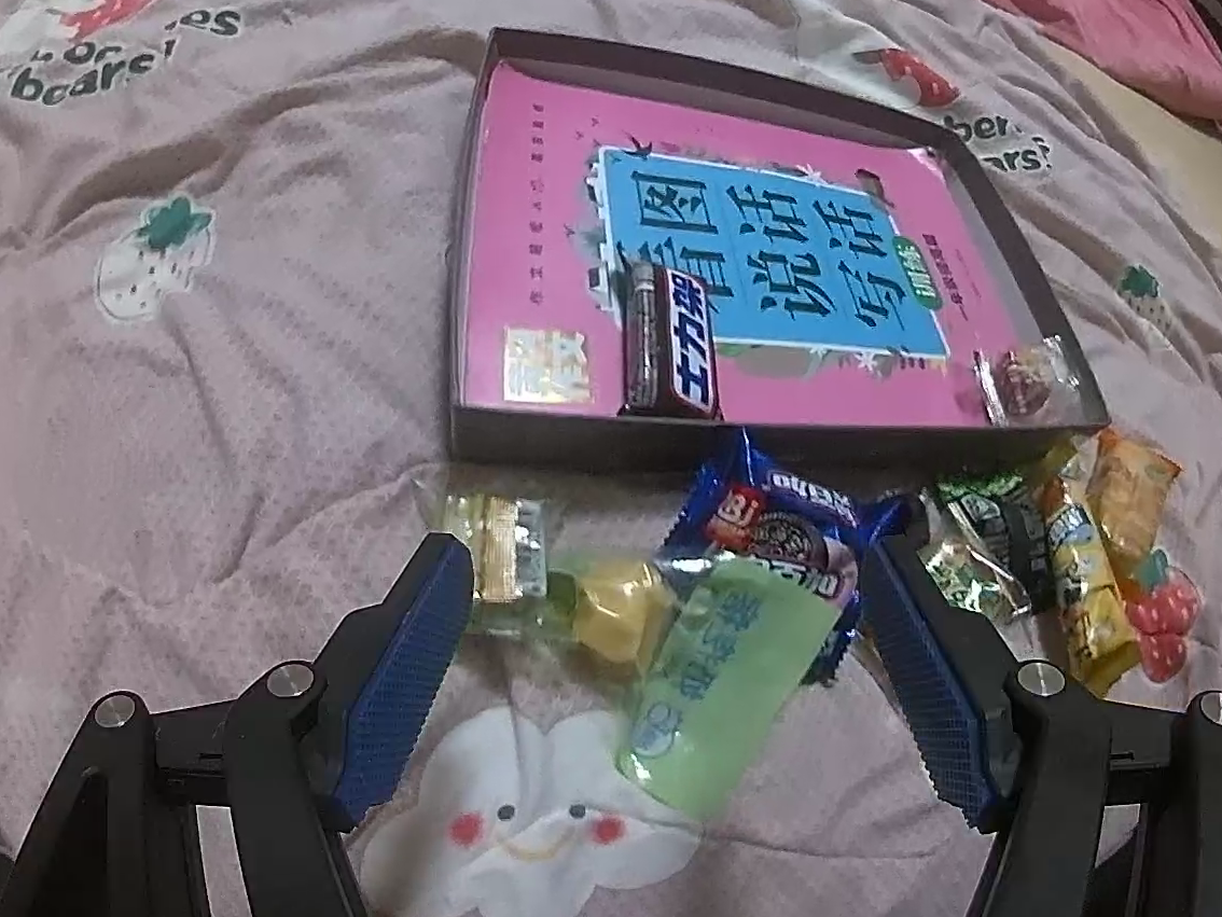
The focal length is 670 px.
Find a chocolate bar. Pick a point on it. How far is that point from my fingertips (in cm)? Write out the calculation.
Where the fingertips would meet: at (671, 543), depth ≈ 13.1 cm
Chocolate bar: at (671, 339), depth ≈ 23.5 cm
Forward = object depth - fingertip depth = 23.5 - 13.1 = 10.4 cm
Right of the fingertips ≈ 0.0 cm
Down from the fingertips ≈ -4.5 cm
Total distance = sqrt(forward^2 + right^2 + down^2) = sqrt(10.4^2 + 0.0^2 + (-4.5)^2) = 11.3 cm
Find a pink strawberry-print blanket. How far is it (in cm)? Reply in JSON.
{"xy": [149, 194], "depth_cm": 22.1}
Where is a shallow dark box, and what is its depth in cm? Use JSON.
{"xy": [1016, 237], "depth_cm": 35.3}
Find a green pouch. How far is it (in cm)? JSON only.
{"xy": [720, 684], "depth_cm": 18.7}
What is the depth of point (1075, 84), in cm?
55.5
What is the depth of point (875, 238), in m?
0.34
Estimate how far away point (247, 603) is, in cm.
15.5
